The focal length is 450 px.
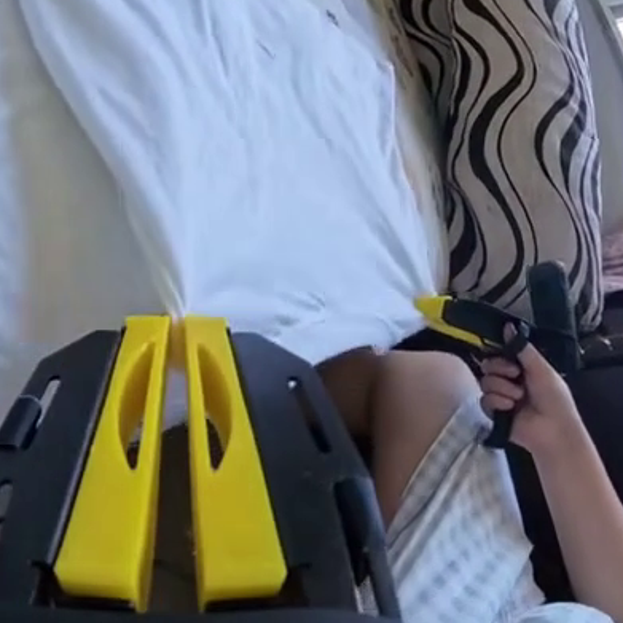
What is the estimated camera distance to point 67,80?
7.21 inches

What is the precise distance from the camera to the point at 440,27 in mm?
996

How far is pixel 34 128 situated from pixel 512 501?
1.743 feet

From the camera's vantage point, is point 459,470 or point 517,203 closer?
point 459,470

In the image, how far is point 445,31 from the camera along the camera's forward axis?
0.99 metres

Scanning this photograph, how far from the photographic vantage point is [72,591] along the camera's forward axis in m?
0.05

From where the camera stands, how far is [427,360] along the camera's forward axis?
0.56 metres

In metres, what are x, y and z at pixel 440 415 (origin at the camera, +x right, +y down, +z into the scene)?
(0.151, 0.115, 0.506)

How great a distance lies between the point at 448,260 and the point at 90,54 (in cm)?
73.3

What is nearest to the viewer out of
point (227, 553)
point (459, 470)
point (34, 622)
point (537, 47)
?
point (34, 622)

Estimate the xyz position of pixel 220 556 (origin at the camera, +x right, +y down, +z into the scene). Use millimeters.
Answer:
(-12, 38, 63)

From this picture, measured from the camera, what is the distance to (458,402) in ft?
1.69

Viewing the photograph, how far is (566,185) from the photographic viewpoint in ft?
2.60

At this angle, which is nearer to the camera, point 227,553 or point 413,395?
point 227,553

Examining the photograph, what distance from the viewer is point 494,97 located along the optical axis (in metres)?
0.79

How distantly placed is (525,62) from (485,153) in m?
0.22

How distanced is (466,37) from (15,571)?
41.39 inches

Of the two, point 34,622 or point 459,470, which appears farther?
point 459,470

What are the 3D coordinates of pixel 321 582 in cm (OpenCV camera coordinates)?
(0.4, 4.1, 6.3)

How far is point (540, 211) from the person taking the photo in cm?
78.7

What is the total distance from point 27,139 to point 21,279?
2.75 inches

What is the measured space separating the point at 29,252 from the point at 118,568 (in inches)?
6.23

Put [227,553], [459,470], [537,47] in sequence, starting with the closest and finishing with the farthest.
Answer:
[227,553]
[459,470]
[537,47]
